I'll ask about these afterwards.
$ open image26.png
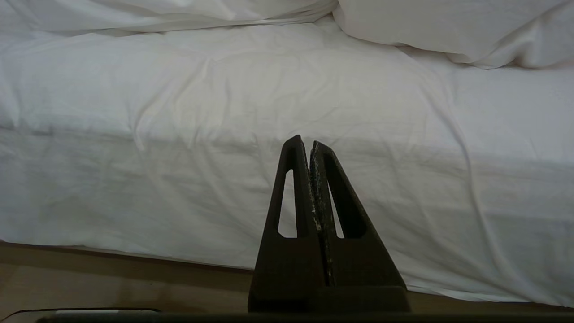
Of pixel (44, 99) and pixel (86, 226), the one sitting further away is pixel (86, 226).
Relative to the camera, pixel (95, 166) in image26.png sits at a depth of 36.1 cm.
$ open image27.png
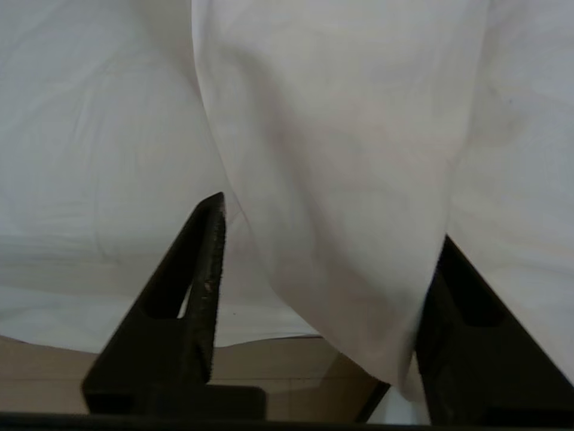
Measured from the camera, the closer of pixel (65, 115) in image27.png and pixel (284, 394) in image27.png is pixel (65, 115) in image27.png.
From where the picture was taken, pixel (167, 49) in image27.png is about 34.7 cm away.
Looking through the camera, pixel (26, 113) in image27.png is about 33.5 cm away.
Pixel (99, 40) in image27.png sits 36.4 cm from the camera.
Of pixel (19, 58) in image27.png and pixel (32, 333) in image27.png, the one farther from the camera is pixel (32, 333) in image27.png.
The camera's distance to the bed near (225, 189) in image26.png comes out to 34.1 cm.
